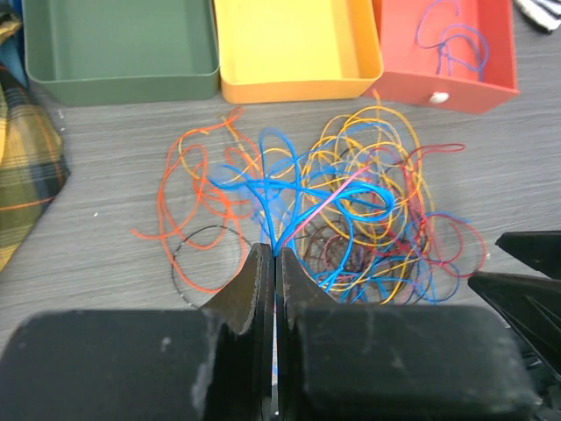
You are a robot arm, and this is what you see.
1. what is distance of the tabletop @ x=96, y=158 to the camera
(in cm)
Roughly 37.7 cm.
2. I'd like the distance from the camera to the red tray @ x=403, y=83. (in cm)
Somewhere near 41.0 cm.
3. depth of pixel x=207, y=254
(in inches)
I'd say 15.2 in.
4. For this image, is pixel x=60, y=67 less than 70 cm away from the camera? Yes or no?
yes
